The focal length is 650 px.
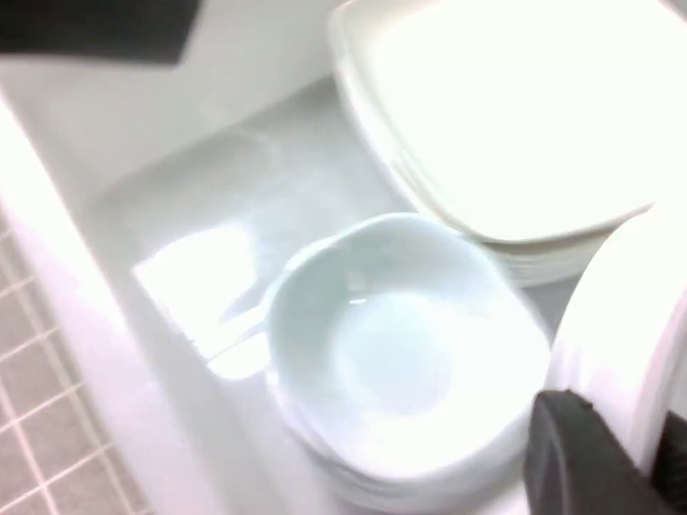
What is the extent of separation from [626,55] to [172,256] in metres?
0.362

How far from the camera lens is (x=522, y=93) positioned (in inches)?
18.34

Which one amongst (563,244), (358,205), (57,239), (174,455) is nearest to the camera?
(174,455)

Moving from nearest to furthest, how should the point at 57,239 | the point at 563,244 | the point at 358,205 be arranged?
the point at 57,239, the point at 563,244, the point at 358,205

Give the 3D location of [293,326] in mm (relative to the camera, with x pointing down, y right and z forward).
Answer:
(37, -27, 347)

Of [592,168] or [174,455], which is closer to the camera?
[174,455]

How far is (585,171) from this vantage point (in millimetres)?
422

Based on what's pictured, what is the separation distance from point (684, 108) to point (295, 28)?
0.958ft

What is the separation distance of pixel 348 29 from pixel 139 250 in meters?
0.227

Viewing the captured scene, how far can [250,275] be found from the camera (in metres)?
0.475

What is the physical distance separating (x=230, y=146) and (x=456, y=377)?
302 millimetres

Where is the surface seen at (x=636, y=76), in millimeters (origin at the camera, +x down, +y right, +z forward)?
(-128, 207, 462)

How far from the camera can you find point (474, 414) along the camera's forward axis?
1.001ft

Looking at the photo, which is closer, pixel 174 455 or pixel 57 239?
pixel 174 455

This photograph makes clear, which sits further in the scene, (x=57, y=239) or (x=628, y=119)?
(x=628, y=119)

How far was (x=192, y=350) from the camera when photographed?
0.444 m

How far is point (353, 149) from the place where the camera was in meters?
0.527

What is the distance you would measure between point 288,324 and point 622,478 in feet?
0.896

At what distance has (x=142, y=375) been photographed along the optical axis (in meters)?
0.290

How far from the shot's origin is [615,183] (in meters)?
0.411

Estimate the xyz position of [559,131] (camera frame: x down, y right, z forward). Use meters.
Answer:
(-0.086, 0.147, 0.444)

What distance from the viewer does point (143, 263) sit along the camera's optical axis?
1.582 feet

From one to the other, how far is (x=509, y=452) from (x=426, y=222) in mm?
123
